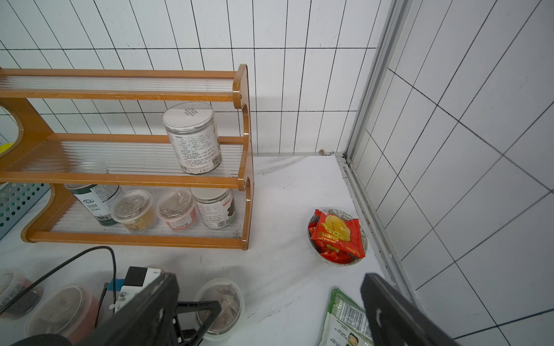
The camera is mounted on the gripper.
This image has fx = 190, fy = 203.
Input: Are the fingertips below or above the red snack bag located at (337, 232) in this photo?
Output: The fingertips appear below the red snack bag located at (337, 232) in the photo.
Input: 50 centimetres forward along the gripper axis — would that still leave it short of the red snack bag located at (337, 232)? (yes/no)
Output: No.
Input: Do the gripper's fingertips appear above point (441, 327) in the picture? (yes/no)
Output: Yes.
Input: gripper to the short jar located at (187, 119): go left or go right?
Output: With respect to the fingers, the short jar located at (187, 119) is located on the left.
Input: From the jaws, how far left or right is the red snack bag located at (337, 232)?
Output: Lining my fingers up with the red snack bag located at (337, 232) takes a sideways move of 134 millimetres right.
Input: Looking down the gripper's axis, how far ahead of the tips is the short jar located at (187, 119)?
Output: The approach-axis offset between the TCP and the short jar located at (187, 119) is 253 millimetres.
